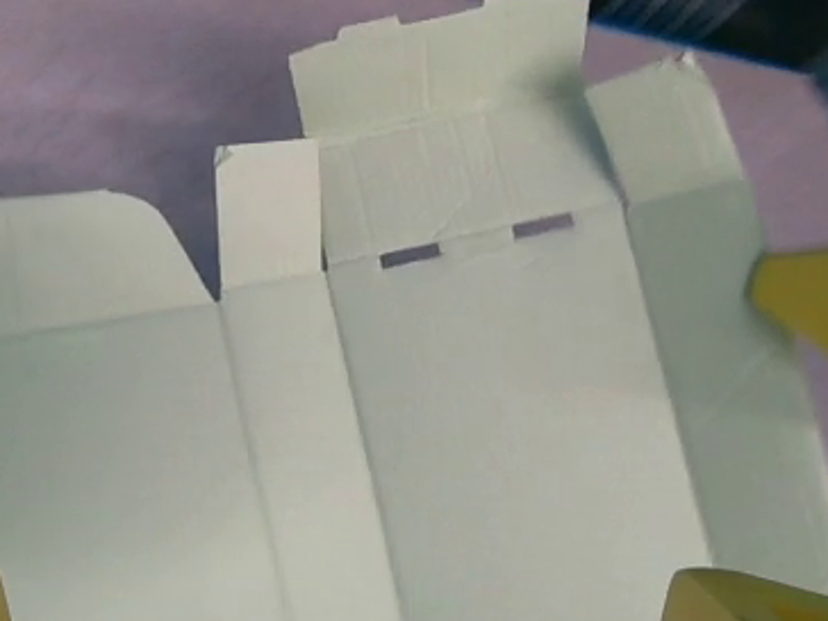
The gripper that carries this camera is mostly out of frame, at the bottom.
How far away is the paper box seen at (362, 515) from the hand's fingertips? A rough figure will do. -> 19 centimeters.
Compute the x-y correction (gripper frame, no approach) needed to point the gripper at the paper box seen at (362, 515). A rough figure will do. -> Right: 1 centimeter and down: 12 centimeters.
